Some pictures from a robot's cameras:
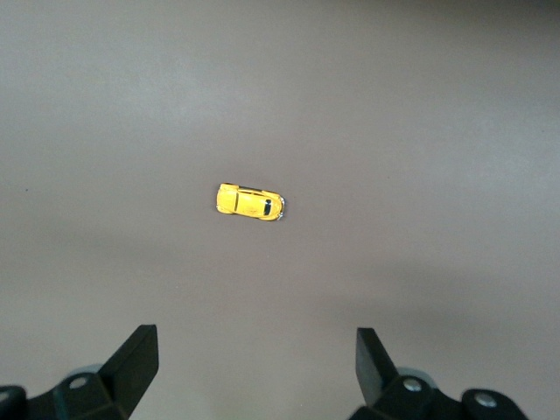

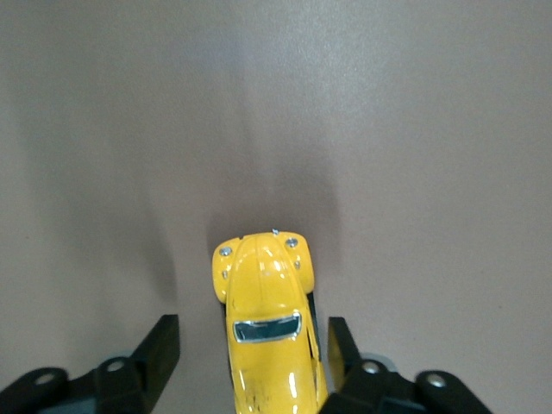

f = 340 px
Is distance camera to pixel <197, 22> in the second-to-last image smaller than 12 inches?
No
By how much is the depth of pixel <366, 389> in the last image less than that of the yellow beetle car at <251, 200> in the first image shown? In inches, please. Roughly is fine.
17 inches
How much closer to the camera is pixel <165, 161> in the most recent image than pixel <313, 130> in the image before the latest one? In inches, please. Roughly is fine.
15 inches
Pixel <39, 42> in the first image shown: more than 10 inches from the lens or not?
Yes
